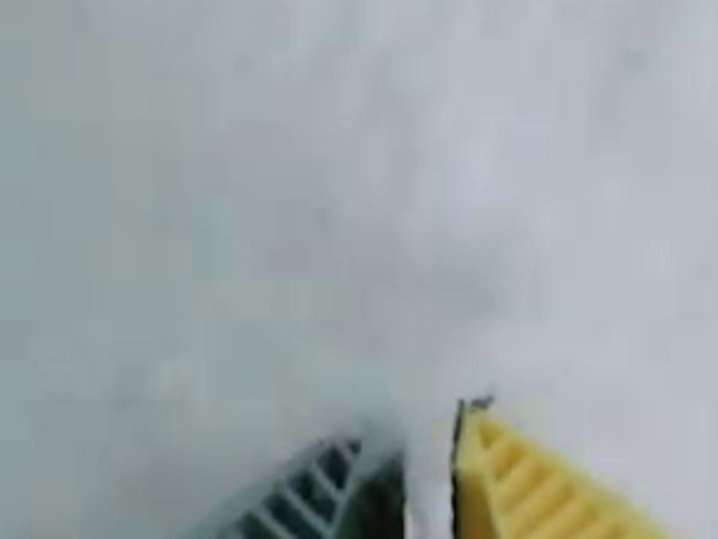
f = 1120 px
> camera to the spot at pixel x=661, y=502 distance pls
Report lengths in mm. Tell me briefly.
That's 151 millimetres.
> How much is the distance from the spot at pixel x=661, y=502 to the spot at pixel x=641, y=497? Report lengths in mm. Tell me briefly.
My estimate is 3 millimetres.
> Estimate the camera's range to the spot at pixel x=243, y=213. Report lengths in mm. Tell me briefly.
Maybe 164 millimetres.
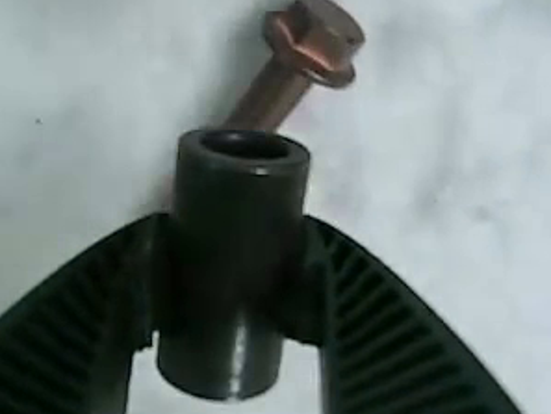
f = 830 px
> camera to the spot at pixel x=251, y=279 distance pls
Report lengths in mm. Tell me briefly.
That's 123 millimetres.
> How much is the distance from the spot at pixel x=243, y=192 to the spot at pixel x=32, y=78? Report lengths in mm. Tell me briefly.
My estimate is 72 millimetres.
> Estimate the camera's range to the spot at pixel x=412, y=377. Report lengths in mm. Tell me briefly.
Maybe 102 millimetres.
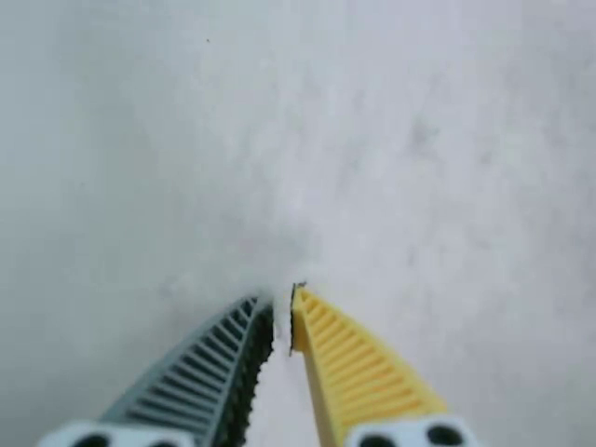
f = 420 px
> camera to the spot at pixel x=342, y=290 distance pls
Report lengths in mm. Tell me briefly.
That's 155 millimetres.
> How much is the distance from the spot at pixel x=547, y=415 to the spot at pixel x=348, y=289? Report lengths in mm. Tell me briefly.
My estimate is 79 millimetres.
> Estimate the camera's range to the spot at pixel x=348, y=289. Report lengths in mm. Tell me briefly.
Maybe 154 millimetres.
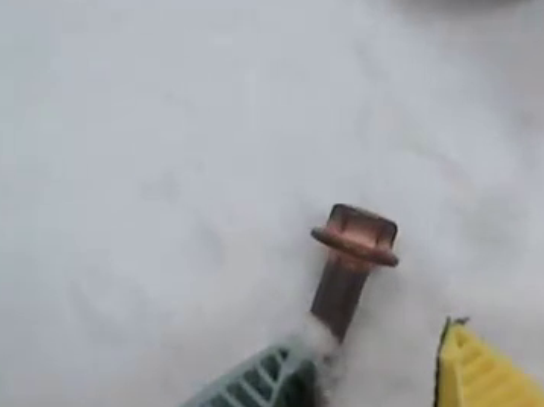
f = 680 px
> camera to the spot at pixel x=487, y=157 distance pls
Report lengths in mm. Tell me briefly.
That's 157 millimetres.
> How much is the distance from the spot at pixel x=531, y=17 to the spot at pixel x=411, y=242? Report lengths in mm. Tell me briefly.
My estimate is 61 millimetres.
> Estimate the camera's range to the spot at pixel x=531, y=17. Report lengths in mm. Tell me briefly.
Maybe 159 millimetres.
